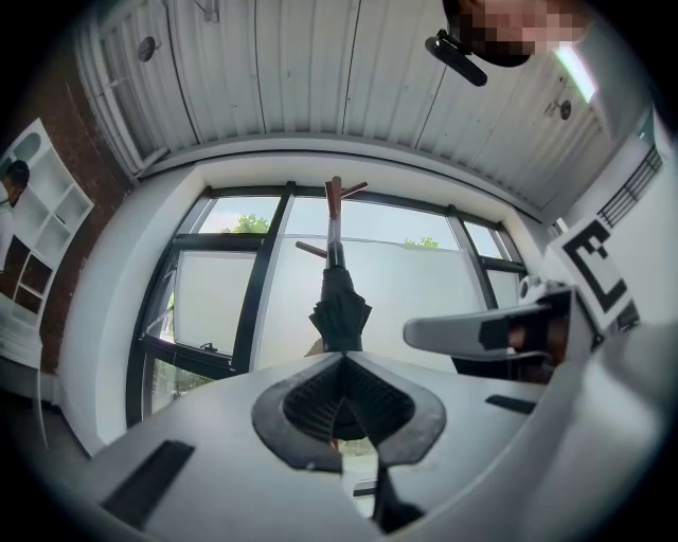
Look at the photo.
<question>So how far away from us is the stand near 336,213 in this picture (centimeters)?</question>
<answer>38.9</answer>
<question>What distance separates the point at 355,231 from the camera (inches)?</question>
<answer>49.2</answer>
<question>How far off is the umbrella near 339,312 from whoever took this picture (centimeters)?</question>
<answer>20.6</answer>
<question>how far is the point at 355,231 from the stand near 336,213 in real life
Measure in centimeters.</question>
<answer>88.5</answer>
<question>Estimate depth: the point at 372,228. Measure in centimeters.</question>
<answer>128.7</answer>
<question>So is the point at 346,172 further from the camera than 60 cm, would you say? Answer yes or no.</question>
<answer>yes</answer>
